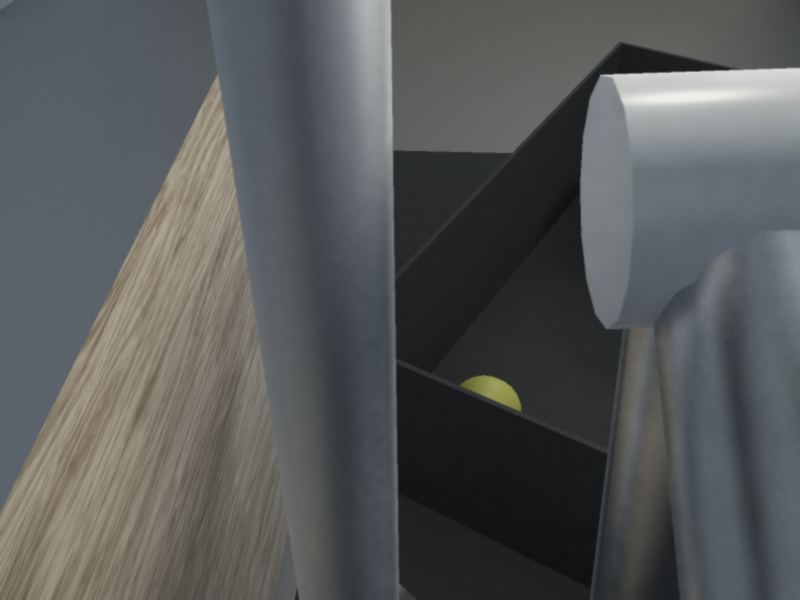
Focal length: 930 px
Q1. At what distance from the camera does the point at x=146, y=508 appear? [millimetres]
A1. 914 mm

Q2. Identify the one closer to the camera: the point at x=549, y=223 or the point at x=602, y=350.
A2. The point at x=602, y=350

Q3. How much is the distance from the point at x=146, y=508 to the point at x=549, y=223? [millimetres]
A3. 560 mm

